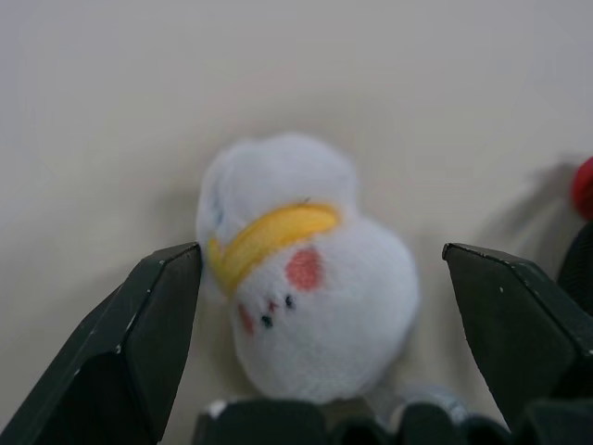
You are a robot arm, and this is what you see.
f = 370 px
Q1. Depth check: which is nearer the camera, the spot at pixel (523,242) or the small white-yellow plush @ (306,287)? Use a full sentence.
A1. Checking the spot at pixel (523,242) against the small white-yellow plush @ (306,287), the one with less depth is the small white-yellow plush @ (306,287).

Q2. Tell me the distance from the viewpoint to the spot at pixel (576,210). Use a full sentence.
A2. Seen from the camera, the spot at pixel (576,210) lies at a depth of 128 millimeters.

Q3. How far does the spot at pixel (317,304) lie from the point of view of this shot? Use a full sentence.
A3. In camera coordinates, the spot at pixel (317,304) has a depth of 86 millimeters.

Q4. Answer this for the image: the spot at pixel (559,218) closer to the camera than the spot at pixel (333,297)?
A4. Nope

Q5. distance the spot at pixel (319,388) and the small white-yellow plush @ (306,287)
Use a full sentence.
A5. A string stretched from the spot at pixel (319,388) to the small white-yellow plush @ (306,287) would measure 24 millimeters.

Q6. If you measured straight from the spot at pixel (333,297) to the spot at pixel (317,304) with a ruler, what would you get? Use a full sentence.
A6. The vector from the spot at pixel (333,297) to the spot at pixel (317,304) has a length of 4 millimeters.

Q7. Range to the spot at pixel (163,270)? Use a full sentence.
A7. The spot at pixel (163,270) appears at a camera distance of 75 millimeters.

